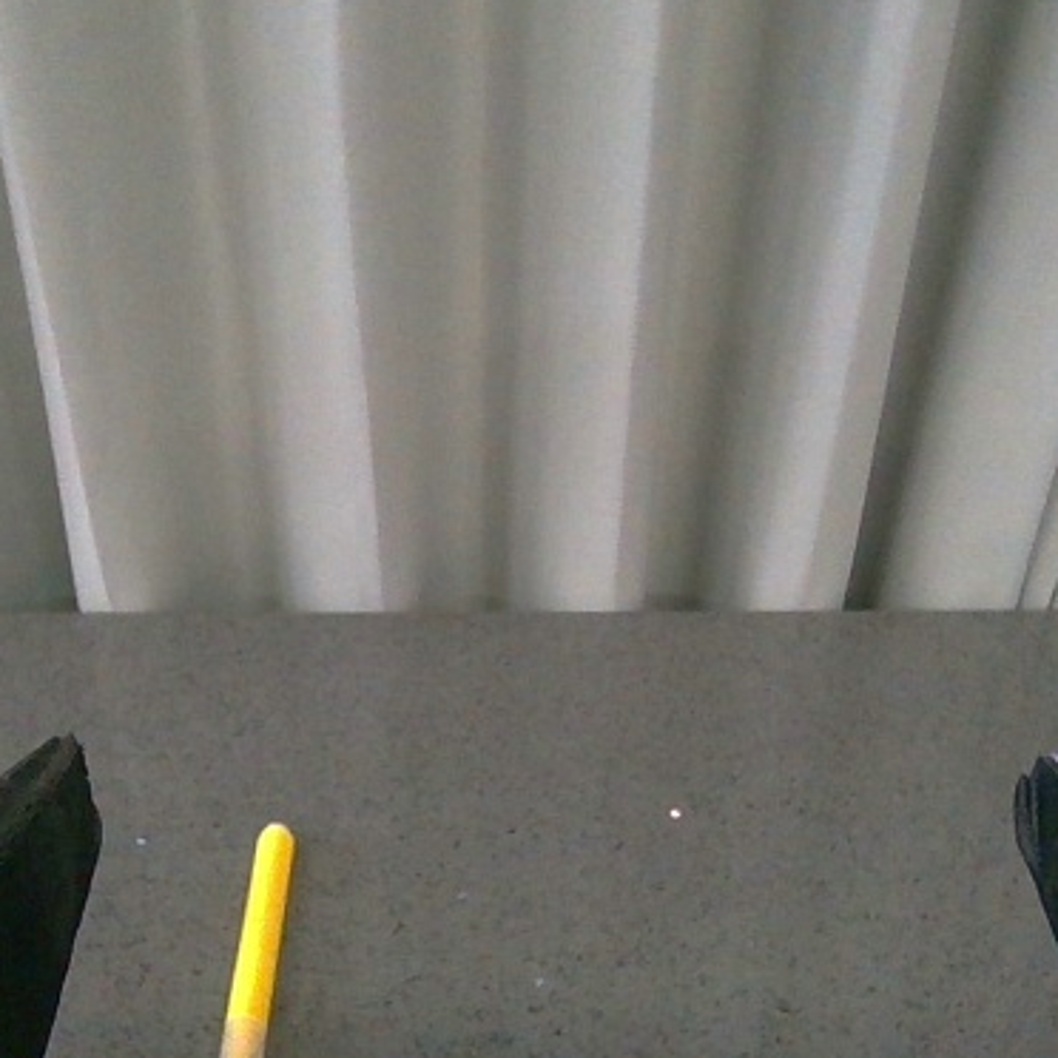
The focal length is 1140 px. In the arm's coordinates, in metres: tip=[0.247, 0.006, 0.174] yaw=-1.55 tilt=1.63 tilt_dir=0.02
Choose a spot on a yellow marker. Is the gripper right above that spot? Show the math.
Yellow marker: at (260, 942)
Going straight down, the gripper lands: below the image
Gap right in the image ≈ -0.091 m
Gap up in the image ≈ 0.242 m
Image right, in the arm's axes = (cos(yaw), sin(yaw)) = (cos(-1.55), sin(-1.55)) = (0.021, -1.000)
Image up, in the arm's axes = (-sin(yaw), cos(yaw)) = (1.000, 0.021)
Move = gap right * image right + gap up * image up = -0.091 * (0.021, -1.000) + 0.242 * (1.000, 0.021) = (0.240, 0.096) m
New position = tip + move = (0.247, 0.006) + (0.240, 0.096) = (0.487, 0.102) m
Distance to move = sqrt(0.240^2 + 0.096^2) = 0.258 m
Lined up (within 0.02 m)? 0.258 >= 0.02, so no
